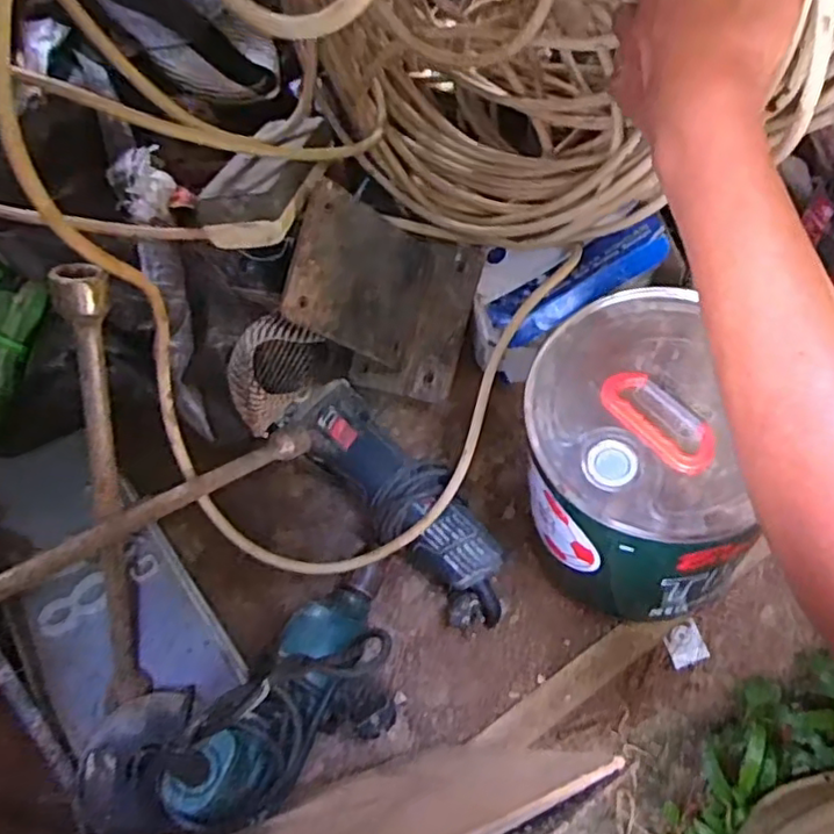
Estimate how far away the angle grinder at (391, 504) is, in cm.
63.0
